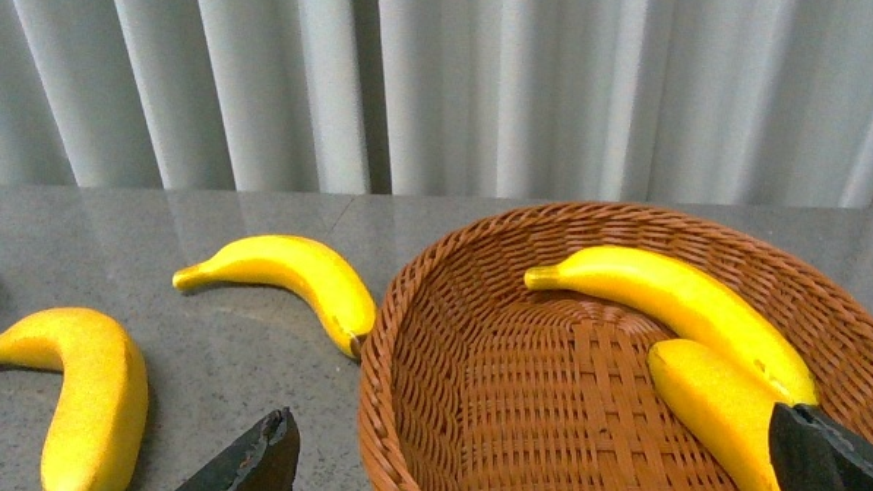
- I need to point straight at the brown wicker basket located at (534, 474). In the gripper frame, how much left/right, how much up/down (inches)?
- Right by 0.9 in / down by 5.9 in
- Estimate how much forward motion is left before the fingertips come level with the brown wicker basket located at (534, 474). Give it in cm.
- About 12.4 cm
